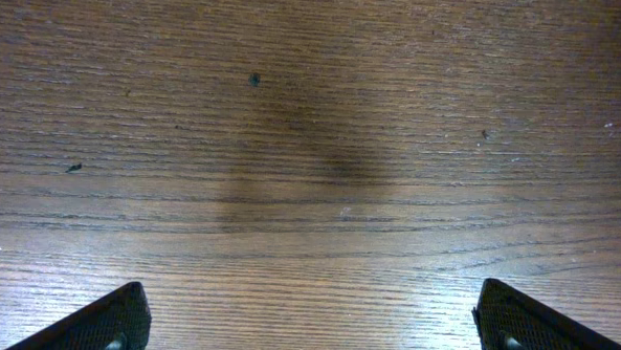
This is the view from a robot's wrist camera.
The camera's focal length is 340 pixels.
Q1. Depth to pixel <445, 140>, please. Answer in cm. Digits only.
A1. 11.9

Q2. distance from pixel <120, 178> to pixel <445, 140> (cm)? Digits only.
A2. 11.4

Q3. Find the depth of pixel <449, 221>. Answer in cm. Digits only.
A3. 12.6

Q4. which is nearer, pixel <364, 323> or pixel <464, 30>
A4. pixel <464, 30>

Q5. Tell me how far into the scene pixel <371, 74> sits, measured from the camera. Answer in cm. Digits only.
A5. 11.4

